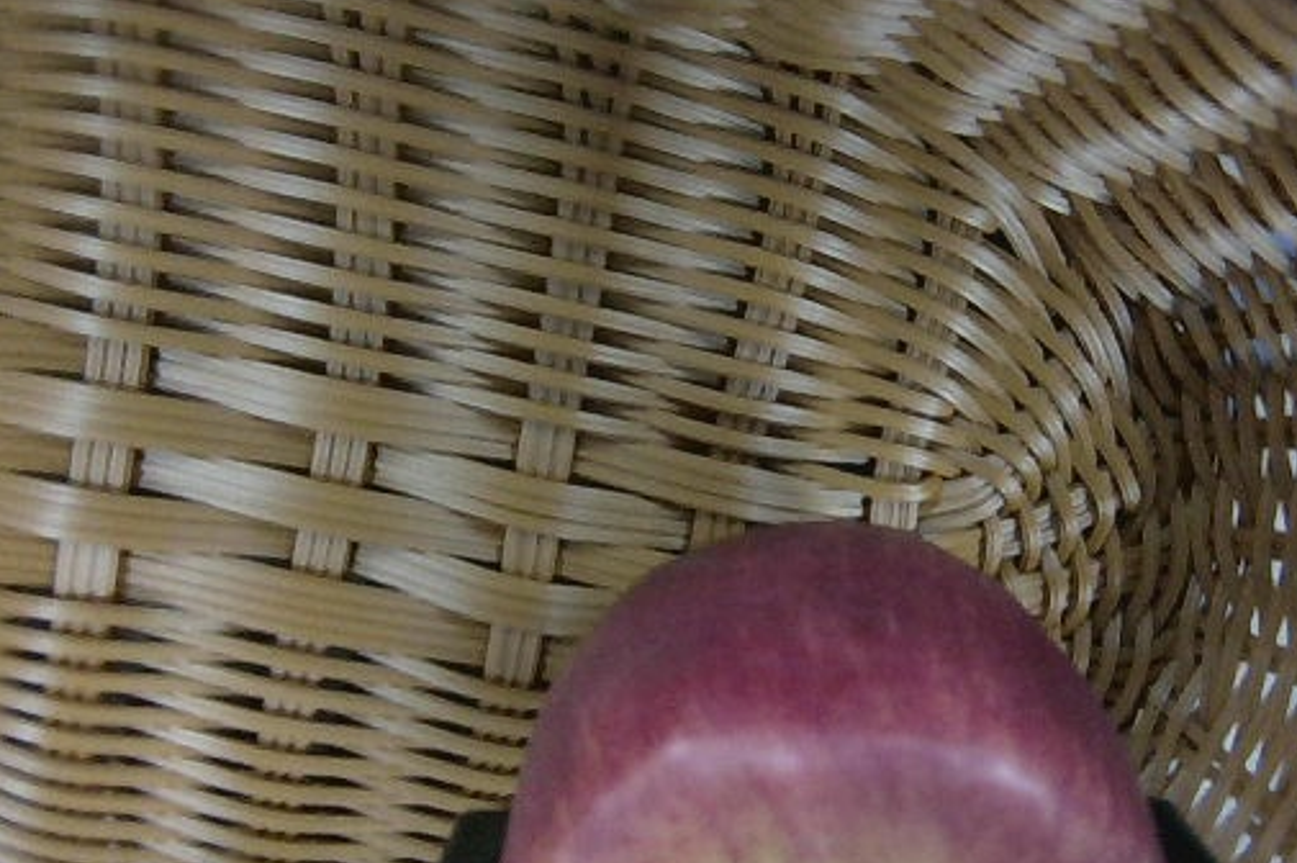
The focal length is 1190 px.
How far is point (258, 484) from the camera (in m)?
0.188
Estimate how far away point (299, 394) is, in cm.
18.5
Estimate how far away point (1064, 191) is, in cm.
19.8
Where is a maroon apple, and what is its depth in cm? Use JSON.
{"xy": [828, 800], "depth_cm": 11.1}
